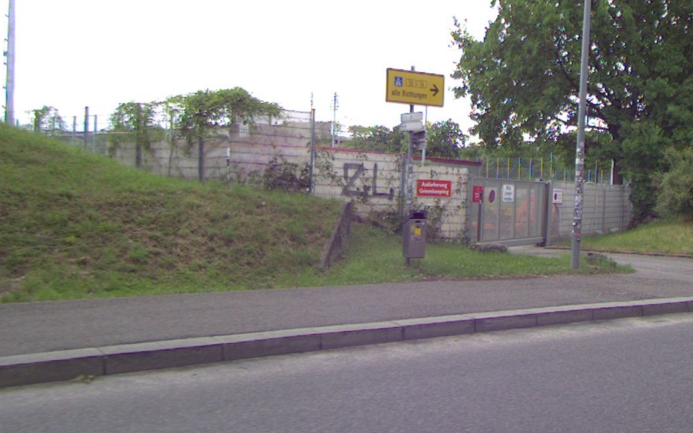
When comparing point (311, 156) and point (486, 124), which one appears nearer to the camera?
point (311, 156)

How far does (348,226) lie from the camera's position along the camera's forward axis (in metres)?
15.1

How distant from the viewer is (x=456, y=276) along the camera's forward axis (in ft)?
38.4

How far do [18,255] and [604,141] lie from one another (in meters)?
23.8

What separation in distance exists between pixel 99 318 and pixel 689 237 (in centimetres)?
1787

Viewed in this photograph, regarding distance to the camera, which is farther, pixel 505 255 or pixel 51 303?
pixel 505 255

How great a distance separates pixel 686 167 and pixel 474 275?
13661mm

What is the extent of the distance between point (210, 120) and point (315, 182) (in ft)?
8.79

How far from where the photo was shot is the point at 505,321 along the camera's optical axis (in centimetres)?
848

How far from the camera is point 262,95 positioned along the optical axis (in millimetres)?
14948

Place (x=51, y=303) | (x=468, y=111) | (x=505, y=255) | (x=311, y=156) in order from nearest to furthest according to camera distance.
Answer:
(x=51, y=303) → (x=505, y=255) → (x=311, y=156) → (x=468, y=111)

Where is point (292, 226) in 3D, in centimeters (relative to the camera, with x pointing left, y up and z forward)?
(98, -16, 1295)

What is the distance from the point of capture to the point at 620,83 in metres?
27.9

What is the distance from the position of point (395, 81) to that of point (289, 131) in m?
3.60

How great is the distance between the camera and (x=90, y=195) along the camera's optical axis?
38.9 feet

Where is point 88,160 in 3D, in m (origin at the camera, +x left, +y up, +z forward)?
(4.79, 1.01, 13.33)

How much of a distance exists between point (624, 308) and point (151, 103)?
36.9ft

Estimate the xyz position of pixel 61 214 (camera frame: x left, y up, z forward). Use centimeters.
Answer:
(445, 4, 1126)

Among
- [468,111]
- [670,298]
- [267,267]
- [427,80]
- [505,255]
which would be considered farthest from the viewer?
[468,111]

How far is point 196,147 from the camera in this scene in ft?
49.7

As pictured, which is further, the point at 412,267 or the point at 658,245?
the point at 658,245

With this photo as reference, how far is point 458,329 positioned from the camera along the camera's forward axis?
7984 millimetres

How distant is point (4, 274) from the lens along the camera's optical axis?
9.73m
